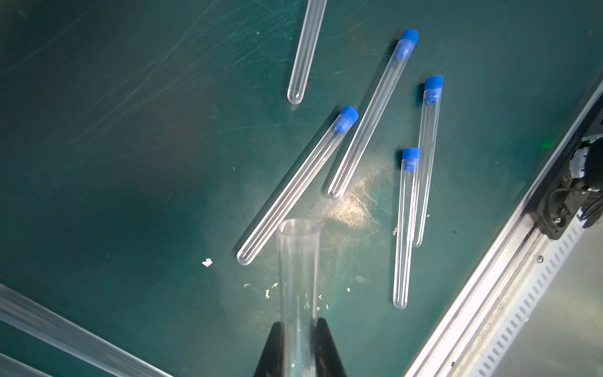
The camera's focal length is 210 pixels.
[request] How much more distant than the spot at pixel column 403, row 129 is the spot at pixel column 545, row 135? I need it in cm. Round it.
[reply] 5
[request] Give an estimate of the distance between the spot at pixel column 416, row 265 and the spot at pixel column 218, row 136. I need it in cm. Round it.
[reply] 24
[request] How far back from the lens is the spot at pixel column 218, row 136? I need it in cm. Round it.
[reply] 17
[request] What depth does the camera see the spot at pixel column 382, row 78 at? I need it in cm. Round it.
[reply] 20
[request] I'd like the distance from the camera to the spot at pixel column 416, row 265. I need it in cm. Round it.
[reply] 24
[request] What's the distance from my viewpoint to the spot at pixel column 497, row 68? I need it in cm. Round it.
[reply] 24
[request] Depth to the spot at pixel column 416, row 137, please. I need it in cm. Round it.
[reply] 22
